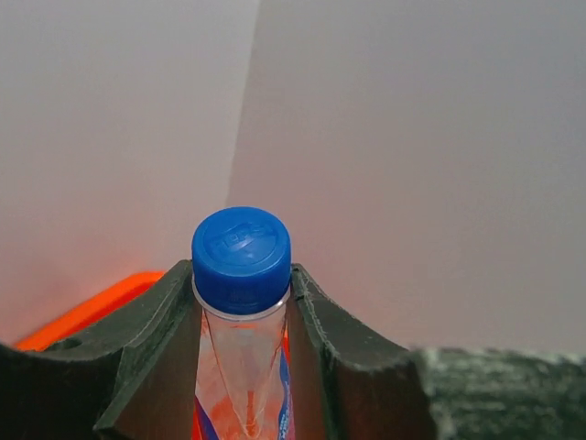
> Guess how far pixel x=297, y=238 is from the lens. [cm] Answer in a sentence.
Seen from the camera, pixel x=297, y=238 lies at a depth of 55.4 cm.
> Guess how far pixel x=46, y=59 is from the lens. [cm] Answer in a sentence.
Seen from the camera, pixel x=46, y=59 lies at a depth of 26.5 cm.
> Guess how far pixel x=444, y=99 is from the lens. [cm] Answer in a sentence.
Seen from the camera, pixel x=444, y=99 lies at a depth of 41.8 cm.
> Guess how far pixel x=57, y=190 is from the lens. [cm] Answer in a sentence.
Seen from the camera, pixel x=57, y=190 lies at a depth of 31.2 cm.
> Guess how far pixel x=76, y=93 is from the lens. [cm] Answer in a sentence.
Seen from the camera, pixel x=76, y=93 lies at a depth of 29.6 cm.
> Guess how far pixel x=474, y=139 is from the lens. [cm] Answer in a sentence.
Seen from the camera, pixel x=474, y=139 lies at a depth of 42.2 cm.
